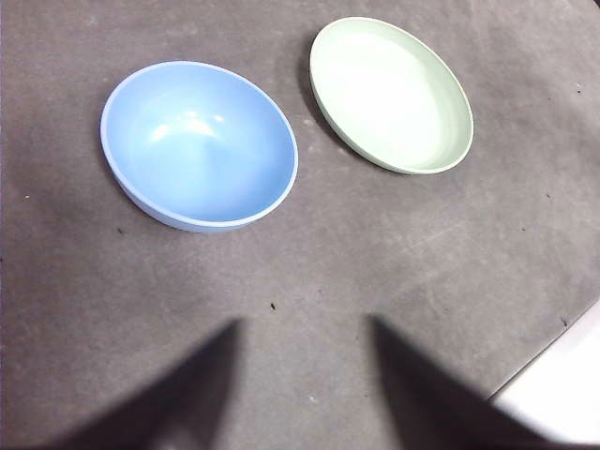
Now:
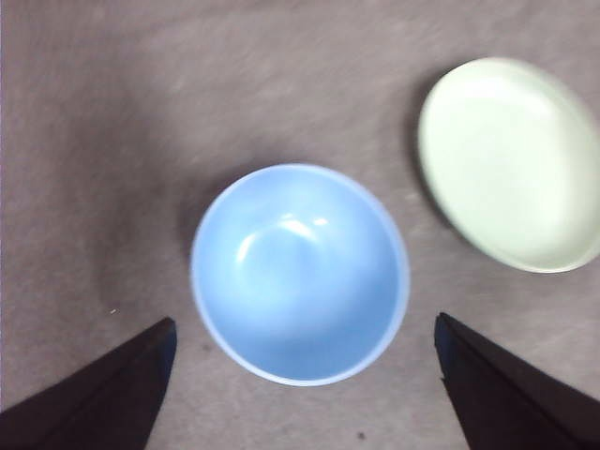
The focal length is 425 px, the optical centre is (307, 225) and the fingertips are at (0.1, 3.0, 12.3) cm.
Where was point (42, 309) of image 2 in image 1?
out of view
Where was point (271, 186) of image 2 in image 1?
[174, 80]
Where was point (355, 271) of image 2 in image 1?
[255, 164]
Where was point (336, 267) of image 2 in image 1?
[237, 160]
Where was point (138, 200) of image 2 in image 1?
[52, 108]
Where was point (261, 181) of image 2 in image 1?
[164, 73]
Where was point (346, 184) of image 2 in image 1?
[242, 79]
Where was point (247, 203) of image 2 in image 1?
[152, 96]
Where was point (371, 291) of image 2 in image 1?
[270, 174]
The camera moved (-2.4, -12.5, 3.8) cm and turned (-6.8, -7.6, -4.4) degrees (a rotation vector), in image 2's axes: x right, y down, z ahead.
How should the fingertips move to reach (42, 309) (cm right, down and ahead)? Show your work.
In image 1: out of view, so can't triangulate
Depth by eye ≈ 26.4 cm
Right of the camera ≈ -16.3 cm
Down from the camera ≈ 5.2 cm
From the fingertips = (right, down, depth) − fingertips = (-16.3, 5.2, 26.4) − (0.1, 3.0, 12.3) = (-16.4, 2.2, 14.1) cm
Is that point where the fingertips would close? no
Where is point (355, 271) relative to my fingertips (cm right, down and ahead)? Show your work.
In image 1: (255, 164)
Lens distortion: small
Without the rotation = (255, 164) rotated by (6.8, 7.6, 4.4) degrees = (318, 110)
Shift in y = 110 − 271 = -161 px
Pixels from centre = 110 − 225 = -115 px
Depth = (focal length × move down − pixels from centre × move ahead) ÷ shift = (425 × (-12.5) − (-115) × 3.8) ÷ (-161) = (-5312.5 − (-437)) ÷ (-161) = -4875.5 ÷ (-161) = 30.3 cm
Right of the camera = (x − centre x) × depth ÷ focal length = (355 − 307) × 30.3 ÷ 425 = 3.4 cm
Down from the camera = (y − centre y) × depth ÷ focal length = (271 − 225) × 30.3 ÷ 425 = 3.3 cm
From the fingertips = (right, down, depth) − fingertips = (3.4, 3.3, 30.3) − (0.1, 3.0, 12.3) = (3.3, 0.3, 18.0) cm
Is that point where the fingertips would close? no
